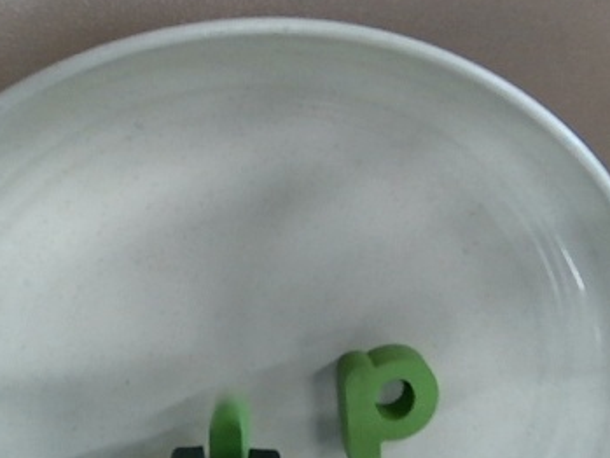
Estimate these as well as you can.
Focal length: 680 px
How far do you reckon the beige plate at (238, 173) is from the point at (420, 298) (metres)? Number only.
0.056
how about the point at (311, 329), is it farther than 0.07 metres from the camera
yes
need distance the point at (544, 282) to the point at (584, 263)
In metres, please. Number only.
0.012
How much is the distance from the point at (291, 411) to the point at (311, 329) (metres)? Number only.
0.024
